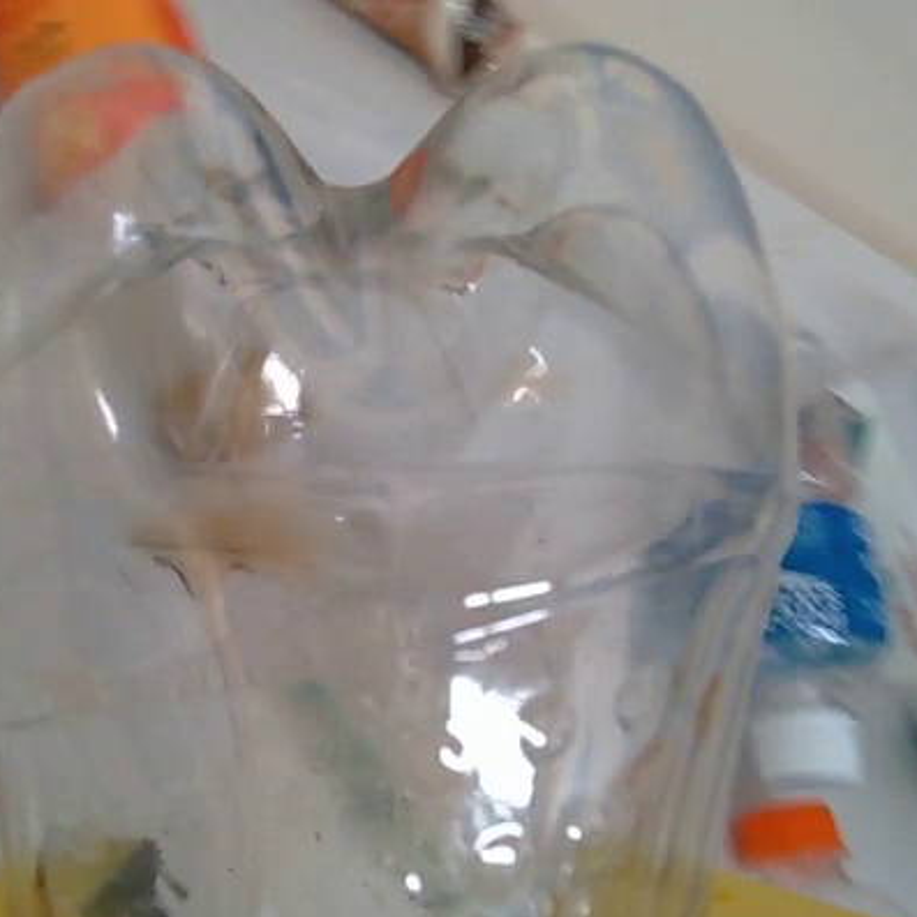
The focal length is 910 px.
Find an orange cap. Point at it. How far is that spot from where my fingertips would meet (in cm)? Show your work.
Where the fingertips would meet: pixel (370, 891), depth ≈ 9.4 cm
Orange cap: pixel (793, 830), depth ≈ 29.0 cm
Forward = object depth − fingertip depth = 29.0 − 9.4 = 19.6 cm
Right of the fingertips ≈ 13.9 cm
Down from the fingertips ≈ 5.4 cm
Distance = √(forward² + right² + down²) = √(19.6² + 13.9² + 5.4²) = 24.6 cm
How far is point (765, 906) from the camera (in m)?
0.075
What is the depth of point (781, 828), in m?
0.291
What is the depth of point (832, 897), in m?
0.321
